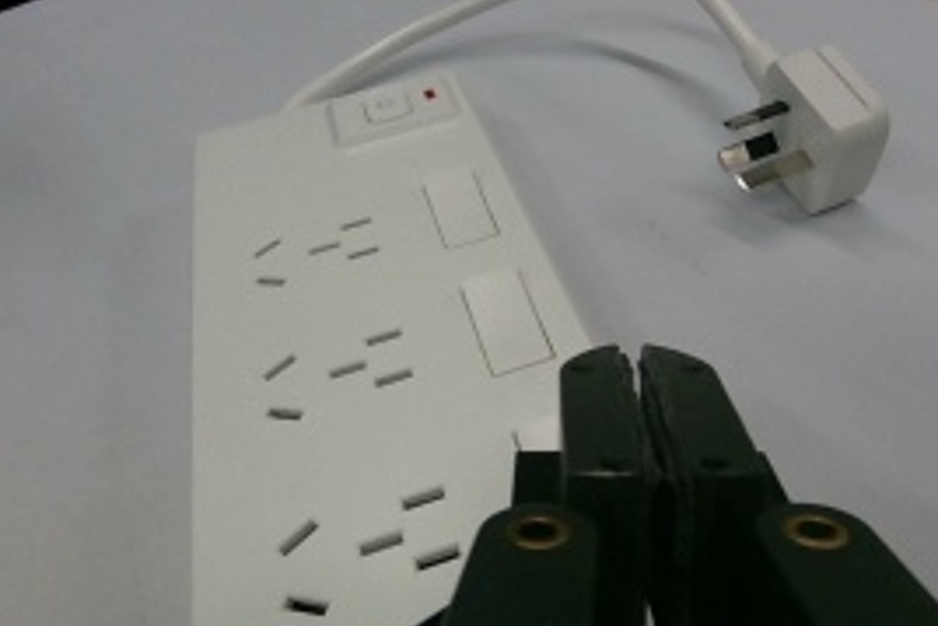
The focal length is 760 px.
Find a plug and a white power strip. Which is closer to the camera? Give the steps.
Plug: pixel (824, 113), depth: about 19.2 cm
White power strip: pixel (386, 323), depth: about 17.0 cm
Depths: 17.0 < 19.2
Answer: white power strip
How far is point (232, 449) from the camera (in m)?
0.15
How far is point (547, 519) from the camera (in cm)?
7.3
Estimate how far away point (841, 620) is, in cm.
5.8
